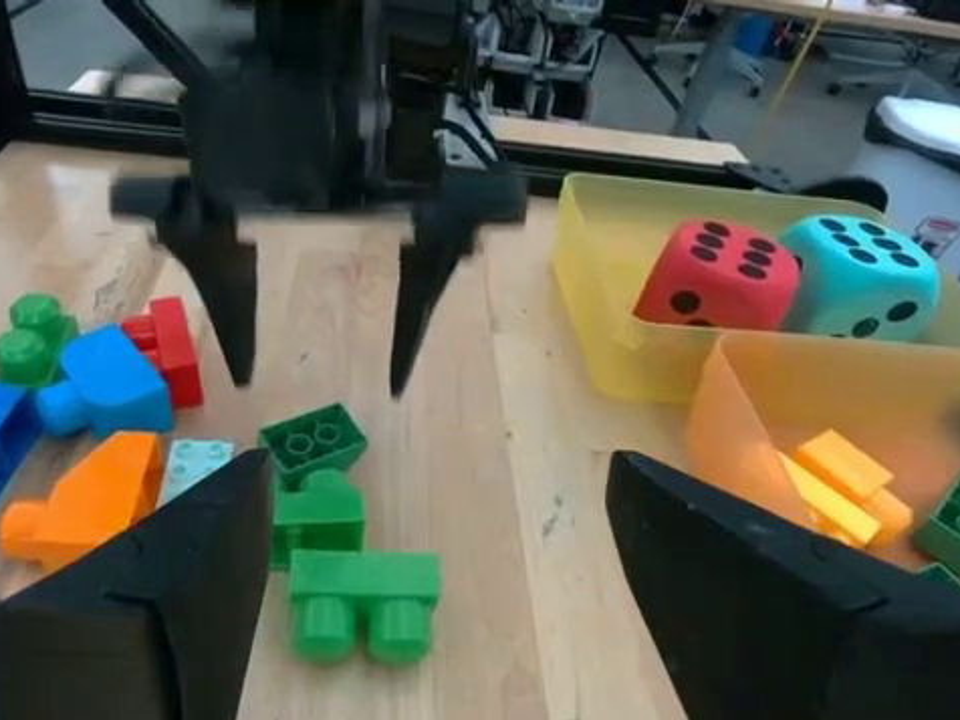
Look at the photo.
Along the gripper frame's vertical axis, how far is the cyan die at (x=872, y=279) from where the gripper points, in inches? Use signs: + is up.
-1.3
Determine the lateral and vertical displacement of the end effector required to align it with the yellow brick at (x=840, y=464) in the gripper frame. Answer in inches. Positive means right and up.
(9.0, -4.4)
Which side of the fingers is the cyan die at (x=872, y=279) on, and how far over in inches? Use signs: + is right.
11.4
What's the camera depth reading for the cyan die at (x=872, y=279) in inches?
15.7
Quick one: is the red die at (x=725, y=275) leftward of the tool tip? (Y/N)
N
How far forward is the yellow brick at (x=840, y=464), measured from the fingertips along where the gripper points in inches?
8.1
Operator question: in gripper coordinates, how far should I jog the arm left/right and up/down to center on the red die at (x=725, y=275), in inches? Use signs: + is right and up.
(7.4, -1.1)
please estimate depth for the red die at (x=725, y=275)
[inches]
15.0
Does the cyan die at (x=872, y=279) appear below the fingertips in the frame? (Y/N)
N
